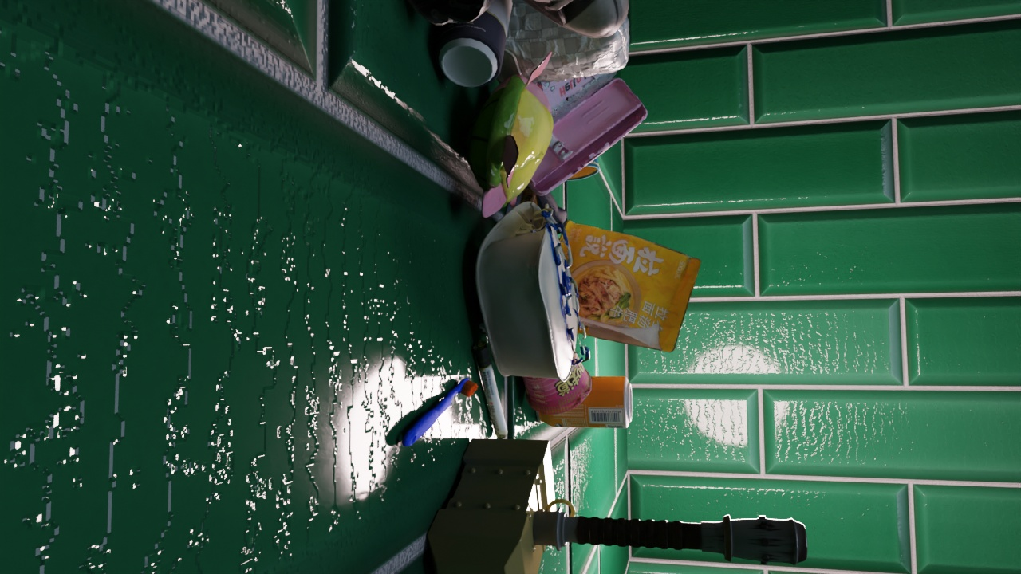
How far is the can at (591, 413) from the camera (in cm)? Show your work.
Opposite edges: (538, 413), (632, 416)
Actual size across the view ≈ 14.6 cm
Size in the image = sqrt((632 - 538)^2 + (416 - 413)^2) = 94 px
Focal length ≈ 730 px
Distance = focal length * actual size / size in the image = 730 * 14.6 / 94 = 113.4 cm
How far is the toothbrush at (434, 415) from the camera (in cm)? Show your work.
Opposite edges: (402, 445), (474, 382)
Actual size across the view ≈ 8.7 cm
Size in the image = sqrt((474 - 402)^2 + (445 - 382)^2) = 96 px
Distance = focal length * actual size / size in the image = 730 * 8.7 / 96 = 66.2 cm
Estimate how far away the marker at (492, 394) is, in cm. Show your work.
Opposite edges: (478, 341), (503, 438)
Actual size across the view ≈ 11.5 cm
Size in the image = sqrt((503 - 478)^2 + (438 - 341)^2) = 100 px
Distance = focal length * actual size / size in the image = 730 * 11.5 / 100 = 84.0 cm
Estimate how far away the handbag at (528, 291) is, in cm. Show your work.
Opposite edges: (524, 201), (558, 380)
Actual size across the view ≈ 21.2 cm
Size in the image = sqrt((558 - 524)^2 + (380 - 201)^2) = 182 px
Distance = focal length * actual size / size in the image = 730 * 21.2 / 182 = 85.0 cm
